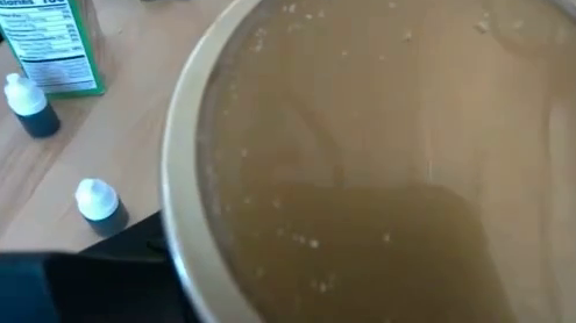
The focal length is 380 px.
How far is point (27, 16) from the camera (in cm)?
21.1
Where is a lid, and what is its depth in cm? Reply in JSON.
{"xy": [96, 195], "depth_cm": 19.0}
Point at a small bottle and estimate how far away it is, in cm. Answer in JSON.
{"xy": [28, 103], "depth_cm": 22.5}
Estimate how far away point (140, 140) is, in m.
0.260
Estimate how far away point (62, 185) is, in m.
0.230
